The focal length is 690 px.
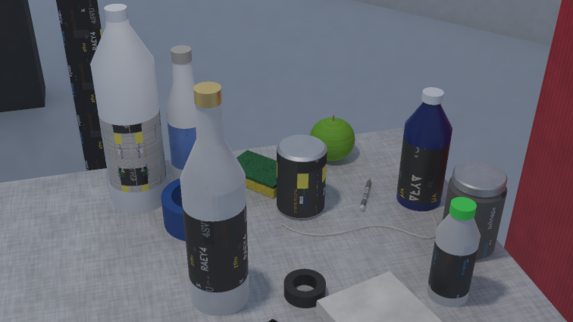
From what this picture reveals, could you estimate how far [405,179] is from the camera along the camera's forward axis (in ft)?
3.418

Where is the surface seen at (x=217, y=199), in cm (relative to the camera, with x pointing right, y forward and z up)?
(-7.7, 76.8, -4.3)

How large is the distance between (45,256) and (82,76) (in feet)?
5.163

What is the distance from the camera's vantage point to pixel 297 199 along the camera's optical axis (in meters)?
1.012

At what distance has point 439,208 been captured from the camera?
3.487 feet

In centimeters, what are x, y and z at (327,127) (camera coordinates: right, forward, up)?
(6.7, 113.9, 5.5)

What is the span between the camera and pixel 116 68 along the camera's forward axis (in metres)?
0.920

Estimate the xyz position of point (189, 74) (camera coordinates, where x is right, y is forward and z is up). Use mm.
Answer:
(-144, 1009, 127)

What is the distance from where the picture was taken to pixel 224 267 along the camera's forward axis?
0.823m

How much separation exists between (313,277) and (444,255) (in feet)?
0.563

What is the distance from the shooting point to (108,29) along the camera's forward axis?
919 millimetres

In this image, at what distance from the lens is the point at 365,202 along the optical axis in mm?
1066

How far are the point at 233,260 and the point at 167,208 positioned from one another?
194 mm

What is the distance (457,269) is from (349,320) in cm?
14.7

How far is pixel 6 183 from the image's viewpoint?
111.0 centimetres

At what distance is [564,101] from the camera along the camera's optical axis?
4.171ft

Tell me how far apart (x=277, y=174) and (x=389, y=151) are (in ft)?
0.885

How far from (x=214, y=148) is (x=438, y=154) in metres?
0.389
